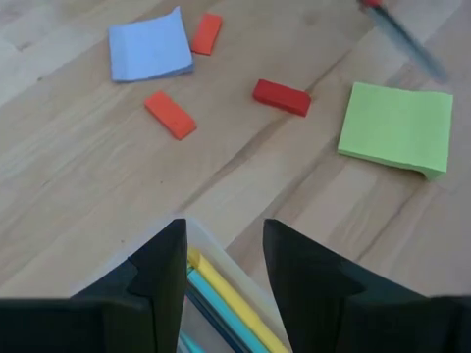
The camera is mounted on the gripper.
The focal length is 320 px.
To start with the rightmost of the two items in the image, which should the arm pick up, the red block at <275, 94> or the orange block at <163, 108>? the red block
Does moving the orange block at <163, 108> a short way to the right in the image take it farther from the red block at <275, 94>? no
